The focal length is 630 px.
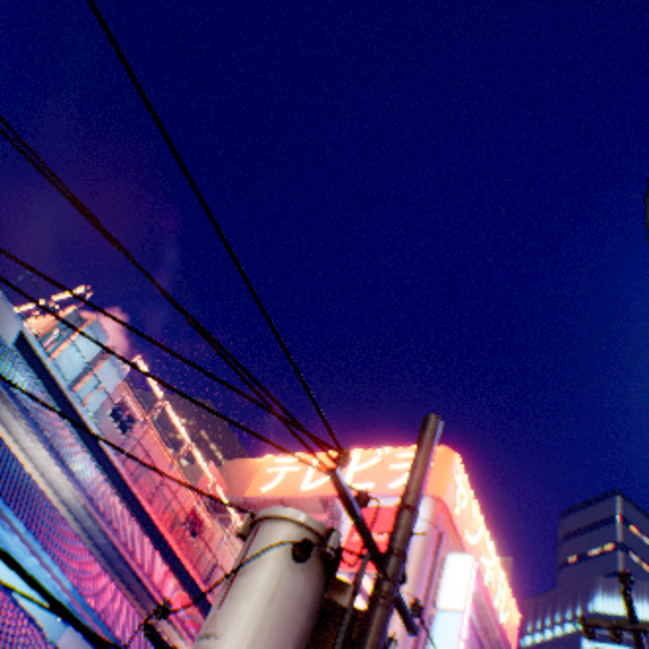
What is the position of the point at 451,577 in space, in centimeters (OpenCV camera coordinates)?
(603, 1273, 3181)

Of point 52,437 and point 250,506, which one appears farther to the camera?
point 250,506

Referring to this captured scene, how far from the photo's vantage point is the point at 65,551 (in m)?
14.6

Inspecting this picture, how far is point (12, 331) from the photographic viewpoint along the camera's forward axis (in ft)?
58.9

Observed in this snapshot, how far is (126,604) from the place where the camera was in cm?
1657

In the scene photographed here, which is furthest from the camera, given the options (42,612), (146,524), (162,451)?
(162,451)

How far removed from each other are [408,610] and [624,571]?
289 cm

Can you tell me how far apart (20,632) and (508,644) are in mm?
35736

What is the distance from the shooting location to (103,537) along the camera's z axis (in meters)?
18.4

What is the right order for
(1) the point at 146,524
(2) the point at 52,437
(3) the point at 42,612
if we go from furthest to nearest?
1. (1) the point at 146,524
2. (2) the point at 52,437
3. (3) the point at 42,612

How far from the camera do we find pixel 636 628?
24.3 feet

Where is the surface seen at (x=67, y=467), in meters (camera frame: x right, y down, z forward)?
(-7.53, 4.18, 17.07)

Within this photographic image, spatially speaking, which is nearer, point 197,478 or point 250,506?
point 250,506

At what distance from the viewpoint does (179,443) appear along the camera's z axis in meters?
71.5

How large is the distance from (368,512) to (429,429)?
28.3 meters

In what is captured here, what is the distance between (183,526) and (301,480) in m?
15.0

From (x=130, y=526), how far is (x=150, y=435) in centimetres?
530

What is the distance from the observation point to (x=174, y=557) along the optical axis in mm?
23782

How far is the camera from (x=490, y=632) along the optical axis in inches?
1479

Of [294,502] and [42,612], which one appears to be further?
[294,502]

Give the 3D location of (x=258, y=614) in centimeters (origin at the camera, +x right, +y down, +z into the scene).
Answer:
(-51, 215, 445)

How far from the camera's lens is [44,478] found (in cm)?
1749

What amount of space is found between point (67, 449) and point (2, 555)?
16.8 m
